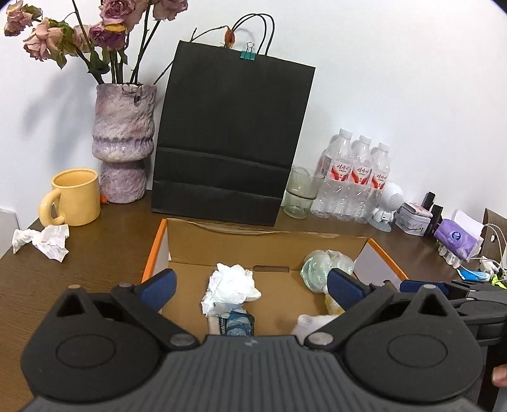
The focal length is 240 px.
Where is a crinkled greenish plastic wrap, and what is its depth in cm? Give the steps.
Location: (317, 269)
Edges: (305, 284), (342, 253)
Apparent span = √((342 - 305)² + (284 - 253)²) = 48 px
Actual span ≈ 6.9 cm
Depth = focal length × actual span / apparent span = 240 × 6.9 / 48 = 34.5 cm
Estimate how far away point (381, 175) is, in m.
0.54
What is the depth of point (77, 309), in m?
0.07
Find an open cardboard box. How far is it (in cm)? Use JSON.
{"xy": [221, 244], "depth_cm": 32.3}
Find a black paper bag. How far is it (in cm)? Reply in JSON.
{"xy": [228, 139], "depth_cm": 40.7}
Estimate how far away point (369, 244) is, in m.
0.36
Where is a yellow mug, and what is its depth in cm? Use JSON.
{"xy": [74, 196], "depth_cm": 31.1}
